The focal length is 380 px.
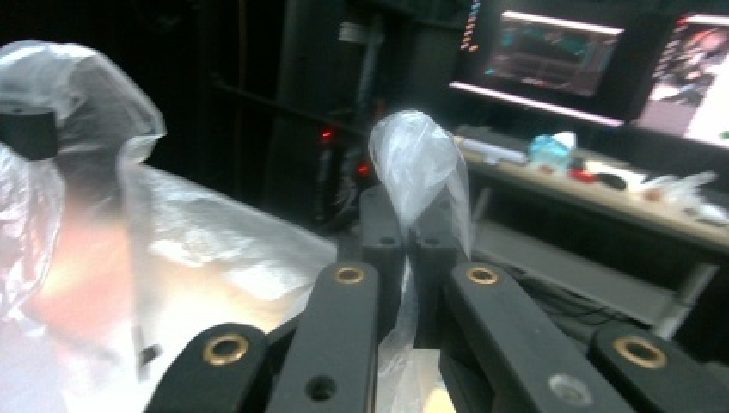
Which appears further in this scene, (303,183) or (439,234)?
(303,183)

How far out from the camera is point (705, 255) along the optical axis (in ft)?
2.569

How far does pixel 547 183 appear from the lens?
97.0cm

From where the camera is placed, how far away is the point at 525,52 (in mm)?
1302

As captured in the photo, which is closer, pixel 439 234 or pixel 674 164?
pixel 439 234

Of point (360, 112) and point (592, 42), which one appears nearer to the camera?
point (592, 42)

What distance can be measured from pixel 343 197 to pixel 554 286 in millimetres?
1166

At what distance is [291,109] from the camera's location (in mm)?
1208

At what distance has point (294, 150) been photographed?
5.013 feet

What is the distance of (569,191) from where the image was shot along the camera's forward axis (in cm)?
95.4

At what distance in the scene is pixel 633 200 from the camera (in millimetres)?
976

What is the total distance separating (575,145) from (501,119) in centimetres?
32.5

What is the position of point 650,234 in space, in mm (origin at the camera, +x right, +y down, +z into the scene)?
(627, 63, 811)

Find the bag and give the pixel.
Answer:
[422,162]

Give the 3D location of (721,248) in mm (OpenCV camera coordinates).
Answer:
(762, 90, 792)

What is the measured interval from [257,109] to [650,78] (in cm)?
127.0

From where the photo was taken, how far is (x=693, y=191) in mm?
990

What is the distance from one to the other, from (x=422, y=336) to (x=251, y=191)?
149.7cm
